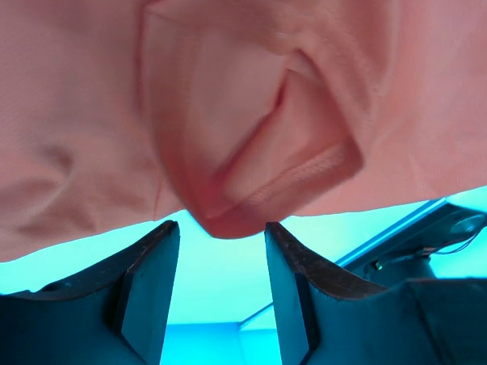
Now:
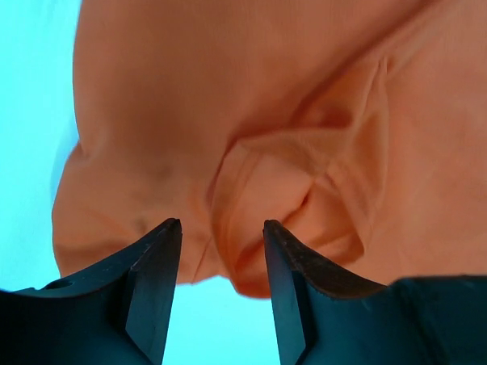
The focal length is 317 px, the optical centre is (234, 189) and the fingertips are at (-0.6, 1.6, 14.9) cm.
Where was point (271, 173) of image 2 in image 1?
[222, 63]
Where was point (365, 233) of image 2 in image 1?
[365, 137]
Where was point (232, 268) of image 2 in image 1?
[198, 204]
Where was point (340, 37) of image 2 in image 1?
out of view
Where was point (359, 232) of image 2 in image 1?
[357, 137]
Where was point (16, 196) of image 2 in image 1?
out of view
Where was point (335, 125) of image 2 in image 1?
out of view
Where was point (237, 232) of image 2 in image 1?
[198, 157]
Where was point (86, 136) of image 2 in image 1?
out of view
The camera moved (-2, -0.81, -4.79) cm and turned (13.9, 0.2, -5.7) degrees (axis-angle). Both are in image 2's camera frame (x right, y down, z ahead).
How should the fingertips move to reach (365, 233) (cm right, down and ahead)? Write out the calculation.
In image 1: (365, 137)
Lens distortion: small
Without the rotation = (365, 137) rotated by (-13.9, -0.2, 5.7) degrees = (364, 227)
Disparity in y = 227 - 233 = -6 px, too small to triangulate
Depth ≈ 17.0 cm
Right of the camera = (x - centre x) × depth / focal length = (365 - 234) × 17.0 / 317 = 7.0 cm
Down from the camera = (y - centre y) × depth / focal length = (233 - 189) × 17.0 / 317 = 2.4 cm
From the fingertips = (right, down, depth) - fingertips = (7.0, 2.4, 17.0) - (-0.6, 1.6, 14.9) = (7.6, 0.8, 2.1) cm
Is that point where the fingertips would close? no
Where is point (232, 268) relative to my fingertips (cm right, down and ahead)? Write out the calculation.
In image 1: (198, 204)
Lens distortion: small
Without the rotation = (198, 204) rotated by (-13.9, -0.2, 5.7) degrees = (190, 279)
Disparity in x = 190 - 232 = -42 px
Pixels from centre = 190 - 234 = -44 px
Depth = (focal length × move right - pixels from centre × move ahead) / disparity = (317 × (-2) - (-44) × (-4.79)) / (-42) = (-634 - 210.76) / (-42) = -844.76 / (-42) = 20.1 cm
Right of the camera = (x - centre x) × depth / focal length = (232 - 234) × 20.1 / 317 = -0.1 cm
Down from the camera = (y - centre y) × depth / focal length = (268 - 189) × 20.1 / 317 = 5.0 cm
From the fingertips = (right, down, depth) - fingertips = (-0.1, 5.0, 20.1) - (-0.6, 1.6, 14.9) = (0.5, 3.4, 5.2) cm
Is that point where the fingertips would close? no
